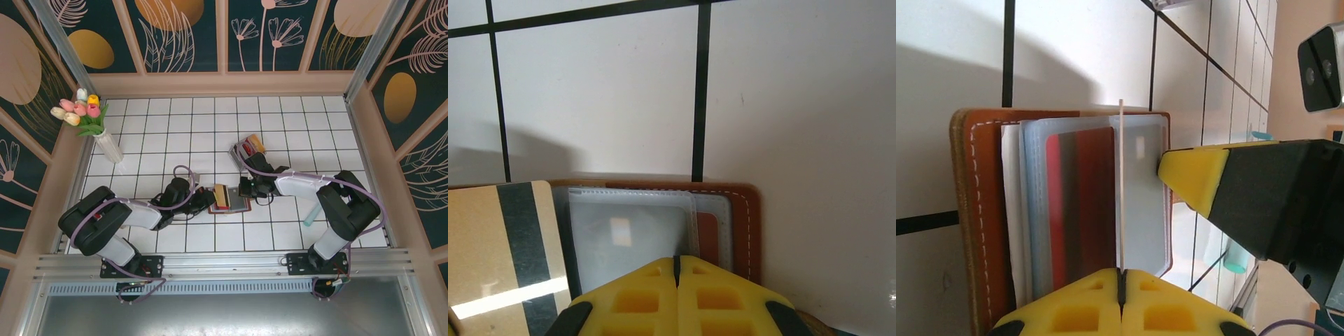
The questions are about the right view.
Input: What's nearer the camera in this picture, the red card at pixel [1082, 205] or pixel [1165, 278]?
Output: the red card at pixel [1082, 205]
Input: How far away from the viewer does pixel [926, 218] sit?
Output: 81 mm
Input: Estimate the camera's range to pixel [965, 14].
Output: 85 mm
